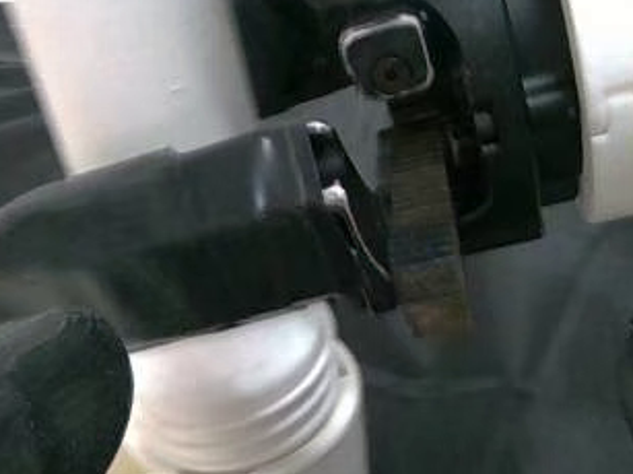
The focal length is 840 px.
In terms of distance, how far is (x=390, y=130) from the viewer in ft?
0.45

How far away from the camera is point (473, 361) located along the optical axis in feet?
0.82

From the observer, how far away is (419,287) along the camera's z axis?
11.6 cm

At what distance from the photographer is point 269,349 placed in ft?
0.56

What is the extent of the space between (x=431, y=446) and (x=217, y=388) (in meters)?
0.08

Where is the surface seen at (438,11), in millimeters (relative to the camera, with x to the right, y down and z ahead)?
(17, -32, 123)

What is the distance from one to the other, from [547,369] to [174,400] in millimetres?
117

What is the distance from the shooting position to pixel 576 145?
0.13 m

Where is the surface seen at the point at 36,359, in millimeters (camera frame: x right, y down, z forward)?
(-27, 12, 81)

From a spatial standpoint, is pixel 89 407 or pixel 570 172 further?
pixel 570 172

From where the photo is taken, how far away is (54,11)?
0.15 m

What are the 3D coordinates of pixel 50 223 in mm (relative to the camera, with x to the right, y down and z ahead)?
(-41, -2, 130)

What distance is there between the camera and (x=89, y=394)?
0.293ft

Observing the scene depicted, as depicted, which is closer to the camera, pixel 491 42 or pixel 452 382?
pixel 491 42

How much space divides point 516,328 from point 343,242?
152mm

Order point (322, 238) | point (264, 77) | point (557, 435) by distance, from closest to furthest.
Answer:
point (322, 238) < point (264, 77) < point (557, 435)

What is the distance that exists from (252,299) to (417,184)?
30 millimetres

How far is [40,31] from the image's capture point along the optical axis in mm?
158

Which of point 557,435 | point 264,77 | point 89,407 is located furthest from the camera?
point 557,435

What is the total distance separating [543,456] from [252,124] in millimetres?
116

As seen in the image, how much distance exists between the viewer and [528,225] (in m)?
0.13

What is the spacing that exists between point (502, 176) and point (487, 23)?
2.2 cm
